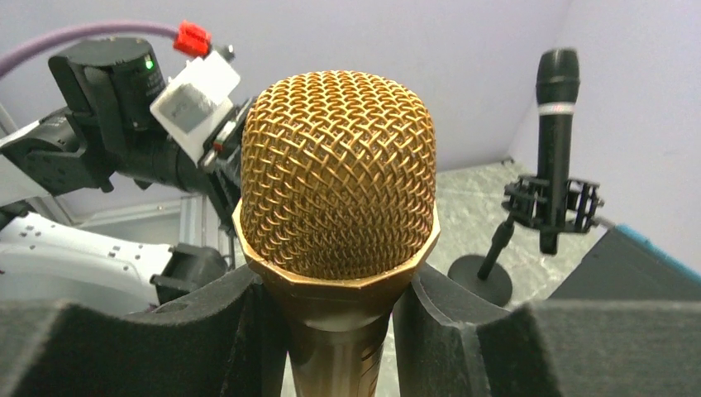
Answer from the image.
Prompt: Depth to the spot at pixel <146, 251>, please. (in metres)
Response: About 0.457 m.

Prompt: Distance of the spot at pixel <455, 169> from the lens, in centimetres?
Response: I'd estimate 93.3 cm.

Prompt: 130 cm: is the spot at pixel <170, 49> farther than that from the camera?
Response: no

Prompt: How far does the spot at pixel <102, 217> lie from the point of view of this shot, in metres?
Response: About 0.697 m.

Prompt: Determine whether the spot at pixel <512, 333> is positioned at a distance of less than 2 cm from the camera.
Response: no

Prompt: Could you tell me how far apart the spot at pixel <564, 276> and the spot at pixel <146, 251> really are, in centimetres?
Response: Close to 68.2 cm.

